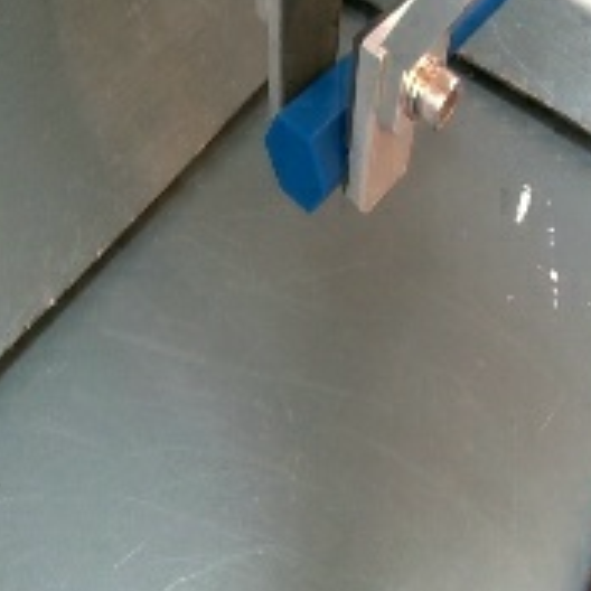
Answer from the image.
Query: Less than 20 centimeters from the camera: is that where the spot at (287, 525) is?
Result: yes
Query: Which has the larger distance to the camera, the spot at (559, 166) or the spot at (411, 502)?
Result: the spot at (559, 166)
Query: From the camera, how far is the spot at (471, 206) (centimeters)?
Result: 21.5 centimeters
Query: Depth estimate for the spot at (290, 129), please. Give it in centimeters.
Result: 13.8 centimeters
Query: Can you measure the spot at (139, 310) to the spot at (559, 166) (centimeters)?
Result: 18.1 centimeters
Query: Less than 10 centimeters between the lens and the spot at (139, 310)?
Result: no
